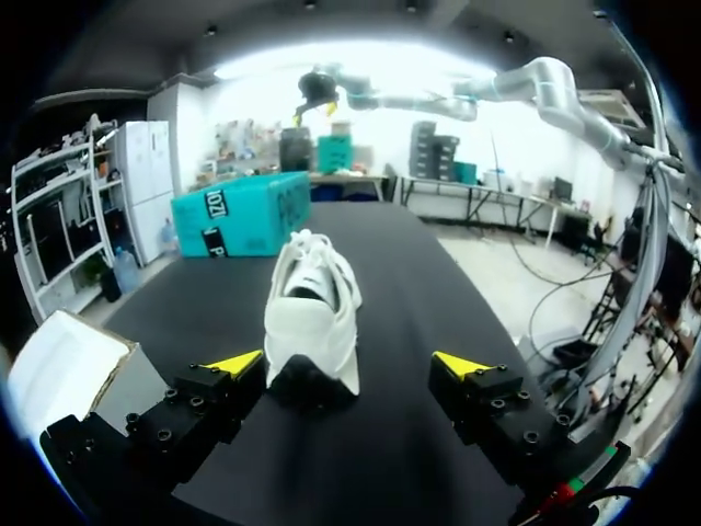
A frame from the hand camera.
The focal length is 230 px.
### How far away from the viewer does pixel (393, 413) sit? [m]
Looks like 0.184 metres.

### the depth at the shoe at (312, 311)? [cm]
The camera is 15.6 centimetres from the shoe at (312, 311).

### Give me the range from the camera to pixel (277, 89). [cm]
Pixel (277, 89) sits about 245.7 centimetres away.

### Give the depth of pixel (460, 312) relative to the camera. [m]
Roughly 0.322 metres.

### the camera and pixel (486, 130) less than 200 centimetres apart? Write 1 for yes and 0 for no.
0

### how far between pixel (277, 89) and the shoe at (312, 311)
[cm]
I get 360.9 centimetres.

